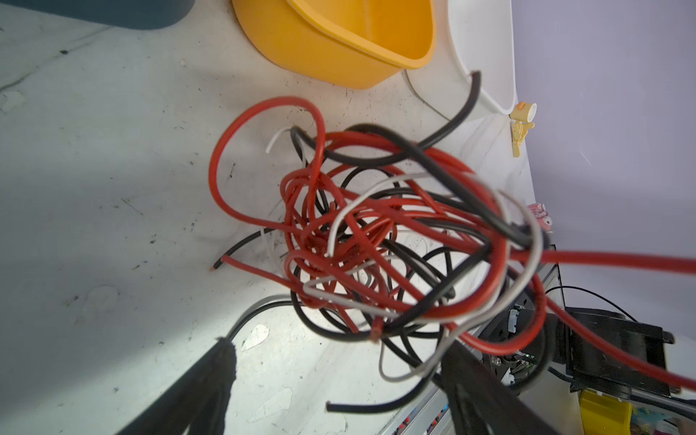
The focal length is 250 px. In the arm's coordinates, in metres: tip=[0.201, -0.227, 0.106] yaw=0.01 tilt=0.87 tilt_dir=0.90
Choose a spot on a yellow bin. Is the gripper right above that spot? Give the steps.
Yellow bin: at (346, 42)
Going straight down, the gripper lands at: (259, 314)
Error right in the image ~ 0.021 m
Error up in the image ~ 0.155 m
Image right, in the arm's axes = (cos(yaw), sin(yaw)) = (cos(0.01), sin(0.01)) = (1.000, 0.010)
Image up, in the arm's axes = (-sin(yaw), cos(yaw)) = (-0.010, 1.000)
Move = error right * image right + error up * image up = 0.021 * (1.000, 0.010) + 0.155 * (-0.010, 1.000) = (0.019, 0.155) m
New position = tip + move = (0.201, -0.227) + (0.019, 0.155) = (0.220, -0.072) m
Distance to move = sqrt(0.019**2 + 0.155**2) = 0.156 m
Lined up (within 0.02 m)? 0.156 >= 0.02, so no
